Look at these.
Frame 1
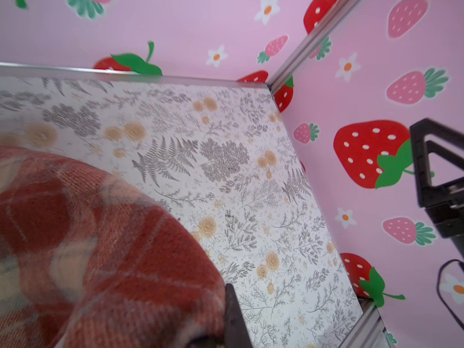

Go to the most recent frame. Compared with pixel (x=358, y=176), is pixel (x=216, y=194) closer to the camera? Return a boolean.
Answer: true
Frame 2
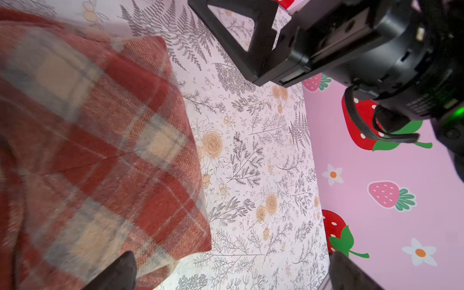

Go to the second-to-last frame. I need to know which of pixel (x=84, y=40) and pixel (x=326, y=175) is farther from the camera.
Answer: pixel (x=326, y=175)
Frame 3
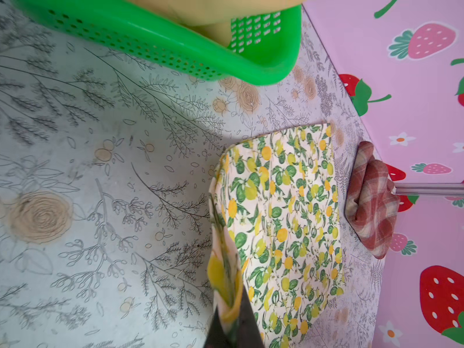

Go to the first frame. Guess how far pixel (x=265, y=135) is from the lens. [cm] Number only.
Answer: 59.3
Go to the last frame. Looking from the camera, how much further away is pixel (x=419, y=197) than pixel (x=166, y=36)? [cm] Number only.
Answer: 57.8
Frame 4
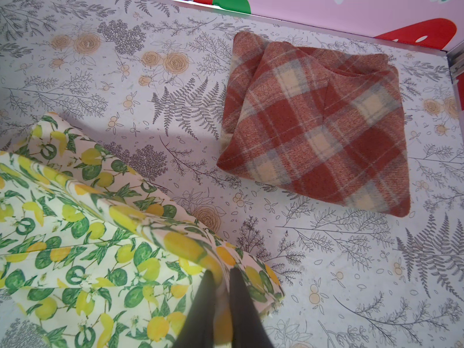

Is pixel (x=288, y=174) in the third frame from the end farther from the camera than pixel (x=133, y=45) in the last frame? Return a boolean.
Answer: true
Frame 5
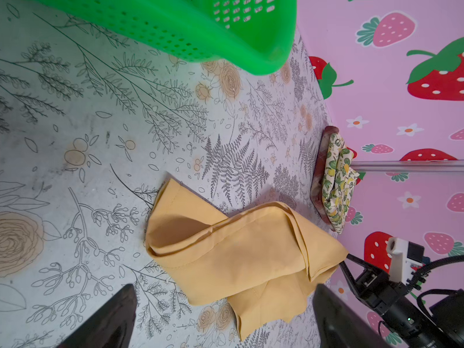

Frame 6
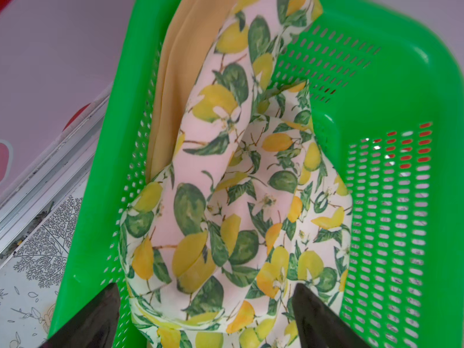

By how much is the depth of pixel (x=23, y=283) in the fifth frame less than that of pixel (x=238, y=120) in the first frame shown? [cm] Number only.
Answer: 43.2
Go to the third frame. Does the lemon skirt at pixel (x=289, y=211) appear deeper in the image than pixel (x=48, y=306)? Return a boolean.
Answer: true
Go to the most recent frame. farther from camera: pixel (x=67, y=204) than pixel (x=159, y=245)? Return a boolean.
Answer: true
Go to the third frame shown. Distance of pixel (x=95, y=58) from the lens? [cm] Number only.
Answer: 18.4
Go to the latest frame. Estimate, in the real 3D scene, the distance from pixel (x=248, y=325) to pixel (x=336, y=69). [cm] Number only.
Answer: 23.1
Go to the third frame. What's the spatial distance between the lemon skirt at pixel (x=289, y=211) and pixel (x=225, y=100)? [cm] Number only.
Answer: 19.6
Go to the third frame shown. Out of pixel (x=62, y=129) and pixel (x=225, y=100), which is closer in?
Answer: pixel (x=62, y=129)
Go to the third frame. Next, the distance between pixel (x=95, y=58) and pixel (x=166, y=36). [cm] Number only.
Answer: 10.4
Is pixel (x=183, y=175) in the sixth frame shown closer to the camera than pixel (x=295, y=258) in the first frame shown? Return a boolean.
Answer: true
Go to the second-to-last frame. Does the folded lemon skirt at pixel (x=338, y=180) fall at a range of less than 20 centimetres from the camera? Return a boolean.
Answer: false
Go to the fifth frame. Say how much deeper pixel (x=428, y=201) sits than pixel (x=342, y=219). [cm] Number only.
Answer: 12.1
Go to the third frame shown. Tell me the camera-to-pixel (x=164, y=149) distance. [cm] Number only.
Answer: 21.7
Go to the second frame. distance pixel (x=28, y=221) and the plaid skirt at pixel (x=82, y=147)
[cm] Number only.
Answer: 5.5
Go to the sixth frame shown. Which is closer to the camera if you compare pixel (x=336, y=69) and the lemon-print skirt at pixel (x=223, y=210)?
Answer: lemon-print skirt at pixel (x=223, y=210)
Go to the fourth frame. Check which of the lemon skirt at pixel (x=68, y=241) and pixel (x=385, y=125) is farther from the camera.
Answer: pixel (x=385, y=125)
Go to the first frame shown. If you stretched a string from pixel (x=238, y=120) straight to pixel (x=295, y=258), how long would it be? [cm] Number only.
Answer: 37.3
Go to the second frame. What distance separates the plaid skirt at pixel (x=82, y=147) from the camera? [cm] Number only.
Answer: 15.6
